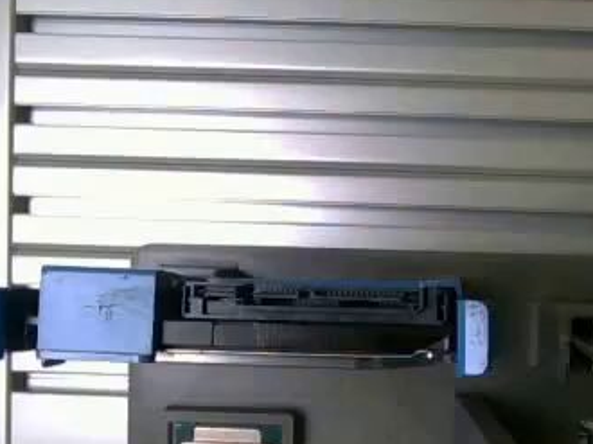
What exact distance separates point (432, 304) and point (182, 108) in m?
0.202

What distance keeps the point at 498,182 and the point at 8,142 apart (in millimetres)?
221

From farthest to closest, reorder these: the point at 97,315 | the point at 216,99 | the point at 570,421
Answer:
the point at 216,99 → the point at 570,421 → the point at 97,315

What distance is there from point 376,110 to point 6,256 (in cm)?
18.0

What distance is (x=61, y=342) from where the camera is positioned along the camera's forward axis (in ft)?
0.521

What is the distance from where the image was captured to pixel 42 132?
0.336 m

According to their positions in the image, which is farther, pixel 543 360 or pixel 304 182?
pixel 304 182

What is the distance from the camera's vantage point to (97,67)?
1.103 ft

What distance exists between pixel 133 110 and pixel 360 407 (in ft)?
0.546

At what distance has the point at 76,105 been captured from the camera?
0.336 meters

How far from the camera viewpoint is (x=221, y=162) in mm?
325

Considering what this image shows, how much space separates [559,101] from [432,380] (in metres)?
0.135

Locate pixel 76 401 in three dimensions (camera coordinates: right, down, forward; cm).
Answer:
(-10.0, 8.2, 32.5)

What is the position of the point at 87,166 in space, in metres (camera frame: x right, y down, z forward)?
(-0.093, -0.024, 0.333)

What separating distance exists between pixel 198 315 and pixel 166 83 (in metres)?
0.190

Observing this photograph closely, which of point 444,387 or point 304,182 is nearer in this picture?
point 444,387

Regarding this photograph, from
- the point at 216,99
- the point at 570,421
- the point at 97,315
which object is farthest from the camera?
the point at 216,99

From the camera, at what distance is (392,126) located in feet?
1.043

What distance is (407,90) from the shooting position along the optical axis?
1.043 ft

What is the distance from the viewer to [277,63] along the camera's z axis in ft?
1.066

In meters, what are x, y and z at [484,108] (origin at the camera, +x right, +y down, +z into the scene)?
(0.083, -0.050, 0.313)

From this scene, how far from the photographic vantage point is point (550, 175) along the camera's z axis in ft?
1.007

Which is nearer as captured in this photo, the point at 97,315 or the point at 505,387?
the point at 97,315
